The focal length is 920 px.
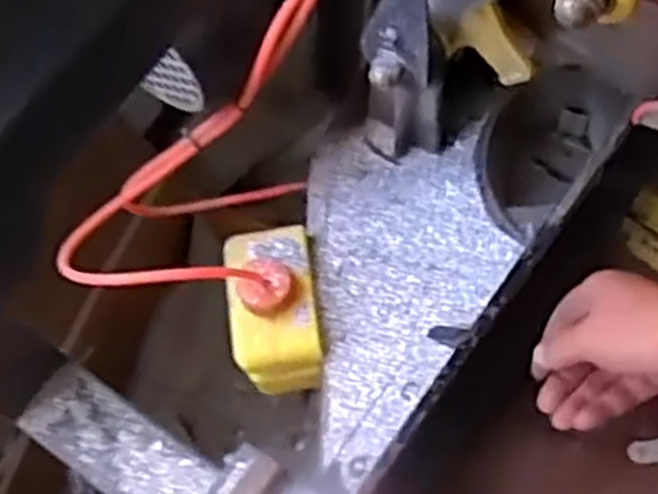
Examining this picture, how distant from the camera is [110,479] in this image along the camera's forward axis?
66.1 cm

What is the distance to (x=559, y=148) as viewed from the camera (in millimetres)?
694

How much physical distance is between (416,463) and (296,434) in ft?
2.21

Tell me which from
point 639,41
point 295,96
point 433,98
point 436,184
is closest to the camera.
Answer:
point 639,41

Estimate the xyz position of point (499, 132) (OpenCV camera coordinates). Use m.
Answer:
(0.127, -0.085, 0.687)

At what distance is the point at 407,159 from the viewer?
68.9 centimetres

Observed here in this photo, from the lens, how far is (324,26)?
1274mm

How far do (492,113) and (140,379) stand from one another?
71.0 centimetres

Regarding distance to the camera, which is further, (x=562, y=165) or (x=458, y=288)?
(x=562, y=165)

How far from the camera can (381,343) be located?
2.115 ft

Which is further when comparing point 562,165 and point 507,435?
point 562,165

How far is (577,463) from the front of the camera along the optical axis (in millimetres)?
613

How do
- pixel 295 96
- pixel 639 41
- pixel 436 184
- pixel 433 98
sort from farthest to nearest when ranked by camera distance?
pixel 295 96, pixel 436 184, pixel 433 98, pixel 639 41

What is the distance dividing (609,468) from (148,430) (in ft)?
1.06

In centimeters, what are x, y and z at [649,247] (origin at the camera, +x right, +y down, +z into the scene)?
(23.0, 0.0, 65.8)

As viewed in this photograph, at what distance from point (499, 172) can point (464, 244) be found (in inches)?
3.34

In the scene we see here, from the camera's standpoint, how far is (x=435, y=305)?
0.64 meters

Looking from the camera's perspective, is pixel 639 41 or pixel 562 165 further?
pixel 562 165

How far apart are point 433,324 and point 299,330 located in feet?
0.30

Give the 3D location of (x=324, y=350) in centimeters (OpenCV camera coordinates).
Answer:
(-0.3, 7.2, 64.4)

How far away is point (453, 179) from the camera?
0.66m

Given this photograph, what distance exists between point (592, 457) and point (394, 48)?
0.30 metres

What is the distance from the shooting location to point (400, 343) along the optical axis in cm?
64.0
